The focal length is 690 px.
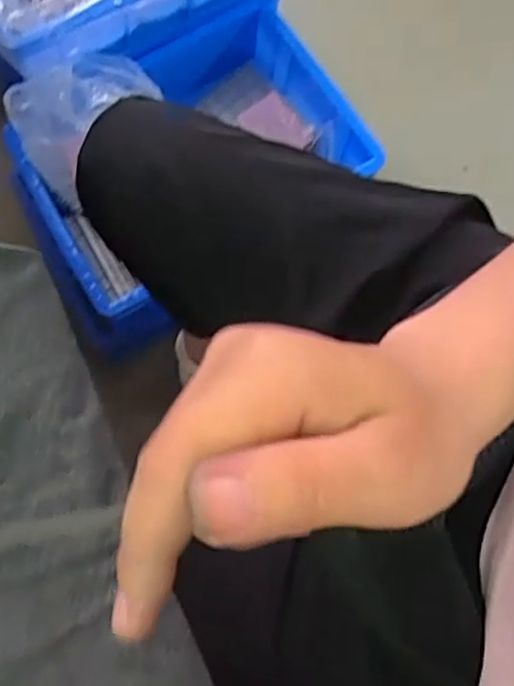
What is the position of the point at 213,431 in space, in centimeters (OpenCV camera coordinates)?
(-1.1, 2.1, 16.6)

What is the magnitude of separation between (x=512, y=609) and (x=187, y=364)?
21.69 inches

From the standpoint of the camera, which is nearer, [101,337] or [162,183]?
[162,183]

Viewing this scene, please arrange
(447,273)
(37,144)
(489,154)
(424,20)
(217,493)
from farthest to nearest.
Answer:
(489,154) > (424,20) > (37,144) > (447,273) > (217,493)

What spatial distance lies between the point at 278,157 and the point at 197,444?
0.365 meters

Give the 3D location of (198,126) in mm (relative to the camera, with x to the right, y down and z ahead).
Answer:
(-43, -158, 490)

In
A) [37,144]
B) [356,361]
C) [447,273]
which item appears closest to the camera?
[356,361]

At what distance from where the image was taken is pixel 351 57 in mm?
1352

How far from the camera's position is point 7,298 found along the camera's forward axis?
244mm

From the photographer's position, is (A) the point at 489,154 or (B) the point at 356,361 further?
(A) the point at 489,154

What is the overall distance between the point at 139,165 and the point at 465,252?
231mm

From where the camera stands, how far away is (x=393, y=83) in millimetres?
1458

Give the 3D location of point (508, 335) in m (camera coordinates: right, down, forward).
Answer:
(0.081, -0.003, 0.234)

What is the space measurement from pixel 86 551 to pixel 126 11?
0.727 m

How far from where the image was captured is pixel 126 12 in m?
0.782

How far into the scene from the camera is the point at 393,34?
130.0 centimetres

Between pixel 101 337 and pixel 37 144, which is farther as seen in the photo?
pixel 101 337

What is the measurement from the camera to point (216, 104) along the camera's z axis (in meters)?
0.934

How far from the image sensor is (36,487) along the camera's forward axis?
230mm

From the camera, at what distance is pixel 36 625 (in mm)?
221

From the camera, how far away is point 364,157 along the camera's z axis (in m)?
0.859

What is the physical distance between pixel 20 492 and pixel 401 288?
0.302m

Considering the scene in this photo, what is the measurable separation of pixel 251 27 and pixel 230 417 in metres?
0.884
